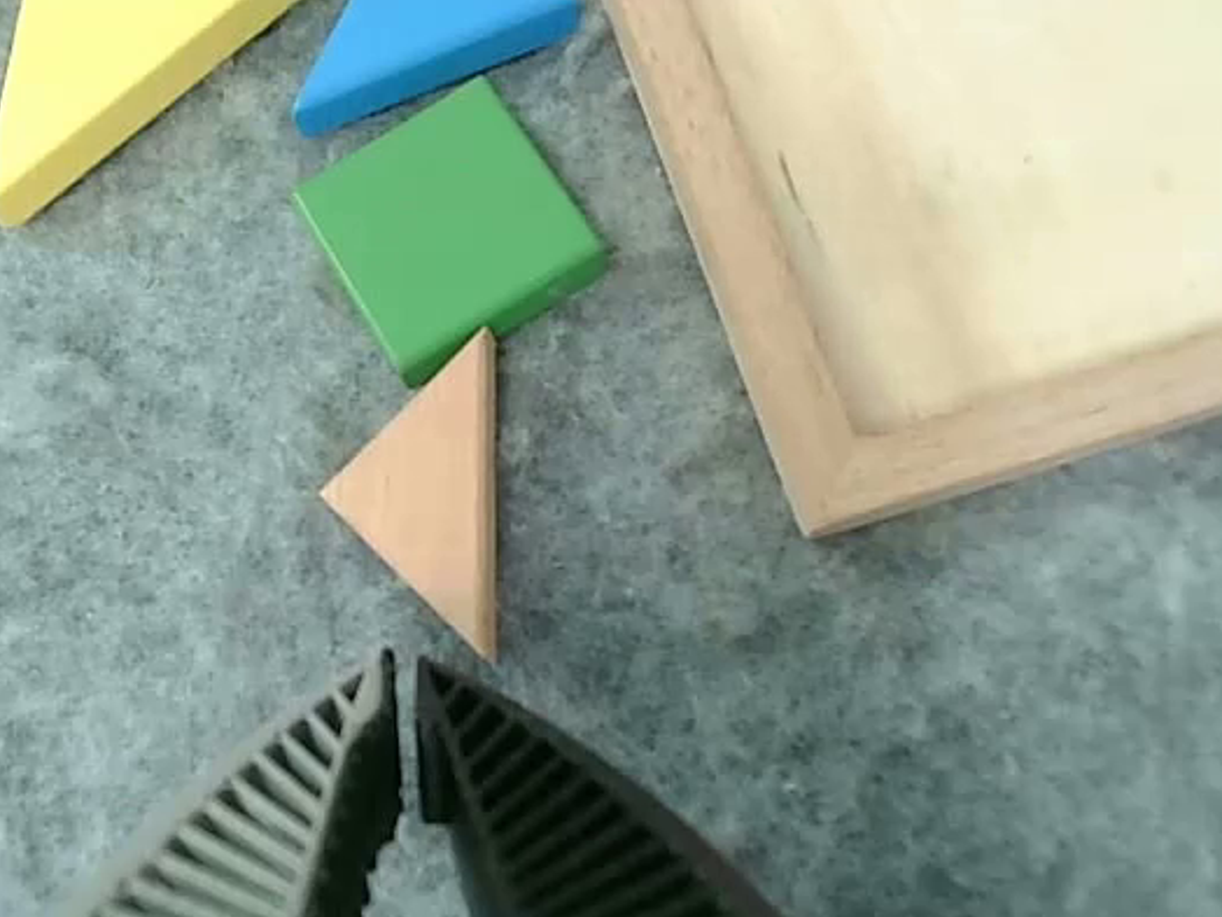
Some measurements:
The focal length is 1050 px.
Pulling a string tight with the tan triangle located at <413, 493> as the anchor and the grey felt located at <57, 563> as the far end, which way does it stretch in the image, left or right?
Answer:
left
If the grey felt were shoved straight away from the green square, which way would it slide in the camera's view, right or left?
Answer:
left
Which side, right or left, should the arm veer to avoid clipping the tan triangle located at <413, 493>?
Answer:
right
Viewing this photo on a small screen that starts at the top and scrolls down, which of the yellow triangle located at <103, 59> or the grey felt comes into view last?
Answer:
the grey felt
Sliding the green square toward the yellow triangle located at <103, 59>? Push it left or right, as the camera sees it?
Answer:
left
